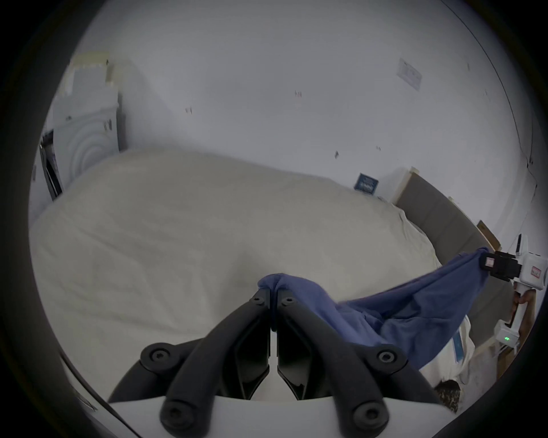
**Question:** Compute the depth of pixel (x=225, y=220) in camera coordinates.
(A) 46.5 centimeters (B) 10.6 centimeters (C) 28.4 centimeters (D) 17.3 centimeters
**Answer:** (A) 46.5 centimeters

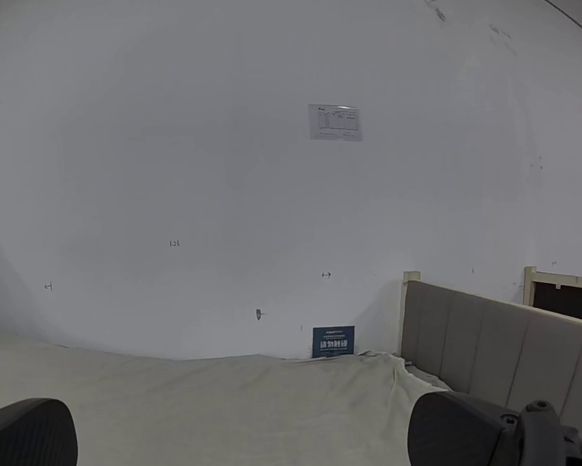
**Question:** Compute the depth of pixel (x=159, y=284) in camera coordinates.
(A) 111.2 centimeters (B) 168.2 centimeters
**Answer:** (A) 111.2 centimeters

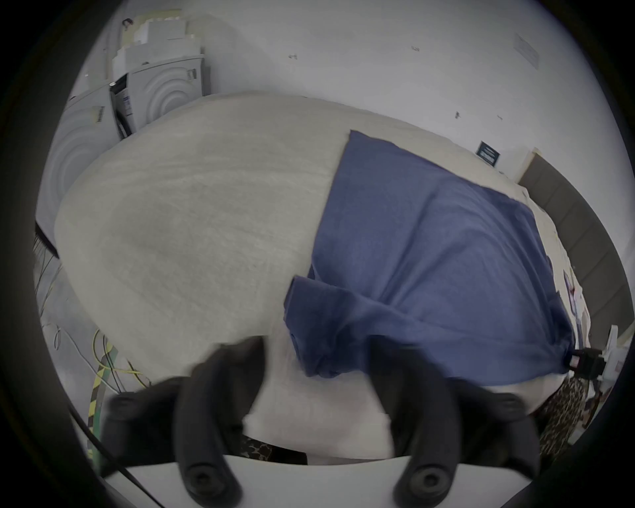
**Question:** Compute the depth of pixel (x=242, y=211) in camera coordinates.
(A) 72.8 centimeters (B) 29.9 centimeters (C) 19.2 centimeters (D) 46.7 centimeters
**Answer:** (C) 19.2 centimeters

